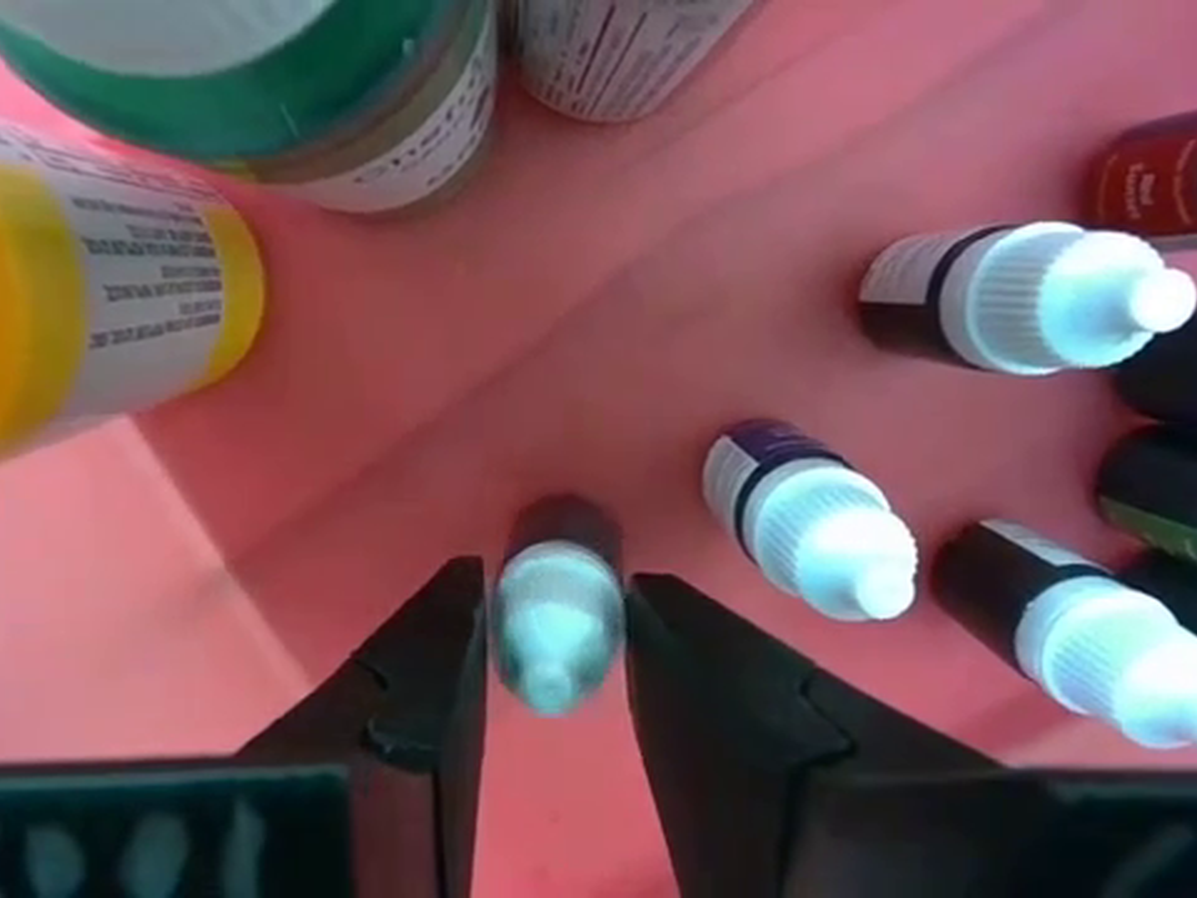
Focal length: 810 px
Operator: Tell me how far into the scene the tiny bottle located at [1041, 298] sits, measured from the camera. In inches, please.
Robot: Maybe 3.4 inches.
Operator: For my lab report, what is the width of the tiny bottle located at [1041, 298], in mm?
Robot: Something like 17 millimetres.
